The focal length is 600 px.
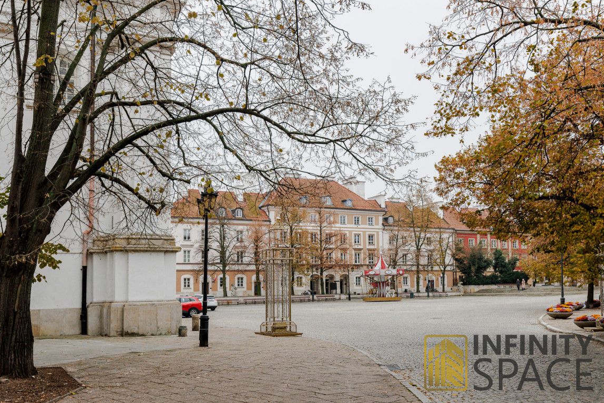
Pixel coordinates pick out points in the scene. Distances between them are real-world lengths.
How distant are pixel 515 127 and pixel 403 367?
6.59 meters

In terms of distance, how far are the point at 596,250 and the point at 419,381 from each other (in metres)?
13.2

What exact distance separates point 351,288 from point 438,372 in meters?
65.8

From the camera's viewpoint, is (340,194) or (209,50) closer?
(209,50)

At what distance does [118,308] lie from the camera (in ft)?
57.0

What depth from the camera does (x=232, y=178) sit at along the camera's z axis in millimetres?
11204

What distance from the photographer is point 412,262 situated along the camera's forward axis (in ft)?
260

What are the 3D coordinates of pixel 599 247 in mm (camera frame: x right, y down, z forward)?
(9414, 1464, 18894)

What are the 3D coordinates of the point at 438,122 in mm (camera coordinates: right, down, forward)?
(3104, -1798, 13609)

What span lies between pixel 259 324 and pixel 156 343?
10.8 m

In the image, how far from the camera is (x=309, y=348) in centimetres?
1463

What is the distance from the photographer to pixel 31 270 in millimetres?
9781

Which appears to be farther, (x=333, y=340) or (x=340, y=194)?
(x=340, y=194)

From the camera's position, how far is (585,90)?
11235mm

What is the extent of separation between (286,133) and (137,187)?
2761mm

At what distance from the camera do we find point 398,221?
7105 cm

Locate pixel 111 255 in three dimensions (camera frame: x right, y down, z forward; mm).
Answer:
(-5738, 1628, 17990)

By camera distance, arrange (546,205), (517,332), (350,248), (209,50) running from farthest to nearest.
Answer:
(350,248) > (517,332) > (546,205) > (209,50)

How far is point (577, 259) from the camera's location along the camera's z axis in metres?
24.1

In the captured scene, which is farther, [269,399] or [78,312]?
[78,312]

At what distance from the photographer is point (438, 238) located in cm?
7193

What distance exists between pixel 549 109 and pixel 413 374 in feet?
18.5

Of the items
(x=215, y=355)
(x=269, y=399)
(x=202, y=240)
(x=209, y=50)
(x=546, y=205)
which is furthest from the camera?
(x=202, y=240)
